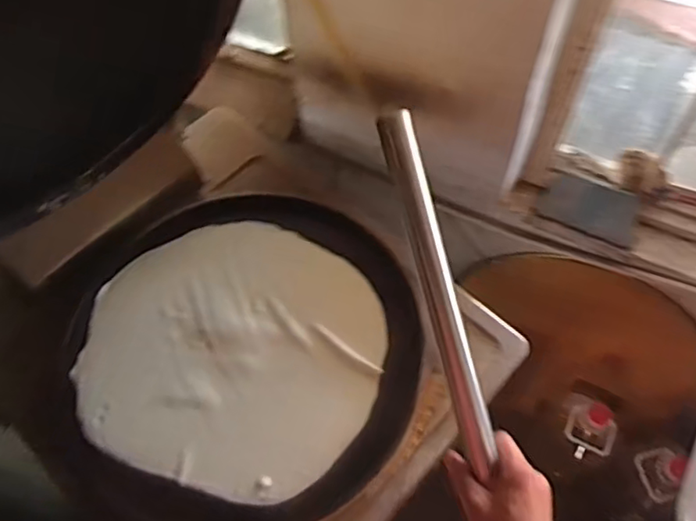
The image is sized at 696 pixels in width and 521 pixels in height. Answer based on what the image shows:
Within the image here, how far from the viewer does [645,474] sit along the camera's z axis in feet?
4.047

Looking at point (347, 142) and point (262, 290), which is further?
point (347, 142)

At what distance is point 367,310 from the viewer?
0.946m

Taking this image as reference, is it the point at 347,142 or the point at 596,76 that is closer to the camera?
the point at 596,76

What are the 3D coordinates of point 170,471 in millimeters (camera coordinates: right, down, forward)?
(-246, 294, 857)

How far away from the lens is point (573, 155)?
1.155 m

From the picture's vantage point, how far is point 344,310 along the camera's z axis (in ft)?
3.123

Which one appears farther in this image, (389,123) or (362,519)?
(362,519)

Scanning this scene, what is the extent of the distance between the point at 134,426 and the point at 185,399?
0.252ft

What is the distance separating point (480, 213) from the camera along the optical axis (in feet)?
3.938

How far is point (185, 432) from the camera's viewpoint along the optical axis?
2.887 ft

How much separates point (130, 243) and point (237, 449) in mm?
394

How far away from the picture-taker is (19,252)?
0.952m

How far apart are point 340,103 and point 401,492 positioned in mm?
720

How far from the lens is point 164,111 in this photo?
0.937m

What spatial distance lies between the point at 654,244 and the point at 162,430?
924 millimetres

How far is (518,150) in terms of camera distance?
1065 millimetres

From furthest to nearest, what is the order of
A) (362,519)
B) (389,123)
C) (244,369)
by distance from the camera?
1. (244,369)
2. (362,519)
3. (389,123)

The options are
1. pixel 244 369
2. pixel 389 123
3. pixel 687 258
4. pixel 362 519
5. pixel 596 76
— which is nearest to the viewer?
pixel 389 123

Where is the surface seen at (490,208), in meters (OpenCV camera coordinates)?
(0.277, -0.101, 1.180)

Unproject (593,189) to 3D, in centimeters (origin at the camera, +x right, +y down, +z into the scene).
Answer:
(47.5, -13.8, 116.6)

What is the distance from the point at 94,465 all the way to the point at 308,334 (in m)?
0.384

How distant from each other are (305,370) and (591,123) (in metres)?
0.675
